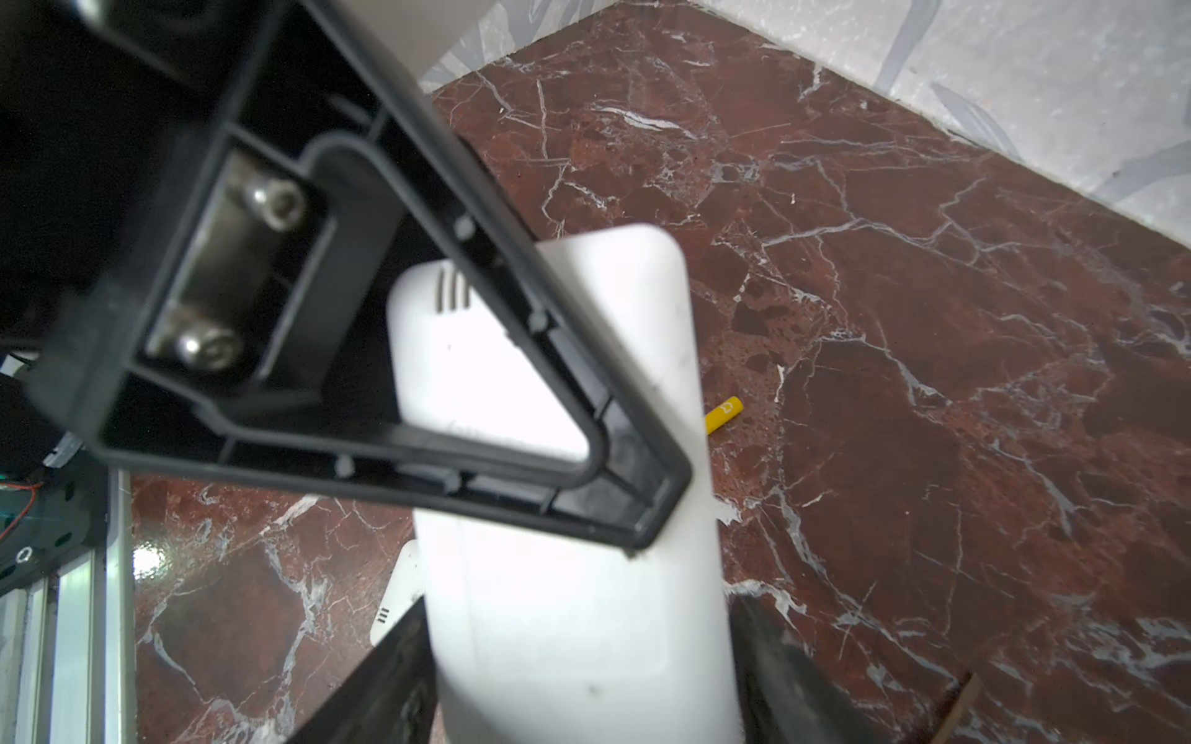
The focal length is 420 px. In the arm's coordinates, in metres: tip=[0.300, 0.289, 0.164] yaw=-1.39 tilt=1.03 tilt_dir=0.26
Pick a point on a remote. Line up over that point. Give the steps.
Remote: at (566, 580)
Where the gripper would land: (575, 615)
Error right in the image ≈ 0.003 m
Error up in the image ≈ 0.003 m
Image right, in the arm's axes = (cos(yaw), sin(yaw)) = (cos(-1.39), sin(-1.39)) = (0.180, -0.984)
Image up, in the arm's axes = (-sin(yaw), cos(yaw)) = (0.984, 0.180)
Move = error right * image right + error up * image up = 0.003 * (0.180, -0.984) + 0.003 * (0.984, 0.180) = (0.003, -0.002) m
Goal = tip + move = (0.300, 0.289) + (0.003, -0.002) = (0.303, 0.287) m
Distance to move = sqrt(0.003^2 + (-0.002)^2) = 0.004 m
Lined up to begin with (within 0.02 m)? 0.004 < 0.02, so yes
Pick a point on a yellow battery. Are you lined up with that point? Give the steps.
Yellow battery: at (723, 414)
Where the gripper would land: (575, 615)
Error right in the image ≈ 0.076 m
Error up in the image ≈ 0.112 m
Image right, in the arm's axes = (cos(yaw), sin(yaw)) = (cos(-1.39), sin(-1.39)) = (0.180, -0.984)
Image up, in the arm's axes = (-sin(yaw), cos(yaw)) = (0.984, 0.180)
Move = error right * image right + error up * image up = 0.076 * (0.180, -0.984) + 0.112 * (0.984, 0.180) = (0.124, -0.055) m
Goal = tip + move = (0.300, 0.289) + (0.124, -0.055) = (0.424, 0.234) m
Distance to move = sqrt(0.124^2 + (-0.055)^2) = 0.136 m
Lined up (within 0.02 m)? 0.136 >= 0.02, so no
